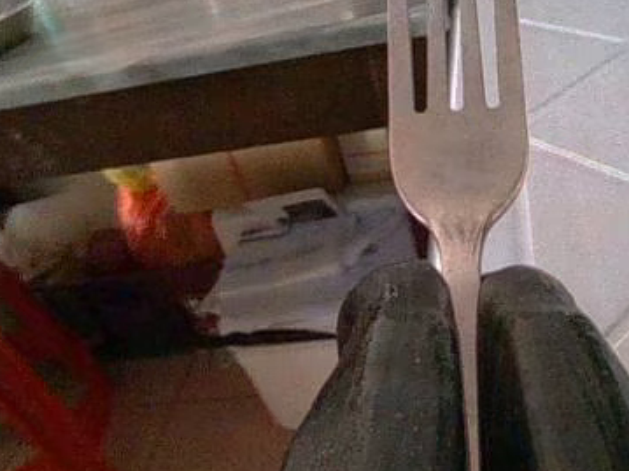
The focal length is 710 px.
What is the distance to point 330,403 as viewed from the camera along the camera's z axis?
71 millimetres

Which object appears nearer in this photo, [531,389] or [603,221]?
[531,389]

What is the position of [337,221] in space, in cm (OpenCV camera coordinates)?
(3.8, -2.1, 111.7)

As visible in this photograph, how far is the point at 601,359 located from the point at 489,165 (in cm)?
5.0

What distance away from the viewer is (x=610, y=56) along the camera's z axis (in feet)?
1.116

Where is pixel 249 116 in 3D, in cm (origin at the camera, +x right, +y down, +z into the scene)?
(-4.9, -9.3, 57.1)

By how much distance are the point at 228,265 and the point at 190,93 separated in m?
0.581

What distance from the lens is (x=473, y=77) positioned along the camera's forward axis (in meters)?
0.120

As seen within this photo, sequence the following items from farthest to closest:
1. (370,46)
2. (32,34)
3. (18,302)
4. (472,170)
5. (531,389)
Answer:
1. (18,302)
2. (32,34)
3. (370,46)
4. (472,170)
5. (531,389)

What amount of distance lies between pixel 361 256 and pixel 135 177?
457mm

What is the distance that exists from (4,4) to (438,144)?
0.729 m

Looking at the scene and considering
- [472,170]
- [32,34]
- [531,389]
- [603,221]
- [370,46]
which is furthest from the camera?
[32,34]

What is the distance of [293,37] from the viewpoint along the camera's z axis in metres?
0.508

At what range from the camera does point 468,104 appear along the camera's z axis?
11.9 centimetres

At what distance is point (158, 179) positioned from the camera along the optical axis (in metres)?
1.202

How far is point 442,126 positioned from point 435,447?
0.226 ft

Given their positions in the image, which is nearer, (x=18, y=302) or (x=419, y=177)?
(x=419, y=177)

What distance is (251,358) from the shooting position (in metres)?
1.060

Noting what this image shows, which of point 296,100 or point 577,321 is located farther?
point 296,100

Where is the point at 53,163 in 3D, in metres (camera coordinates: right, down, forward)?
(-0.221, -0.061, 0.646)

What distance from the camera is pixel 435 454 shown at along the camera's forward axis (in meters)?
0.060

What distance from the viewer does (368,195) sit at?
1.142 meters

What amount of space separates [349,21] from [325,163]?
618mm
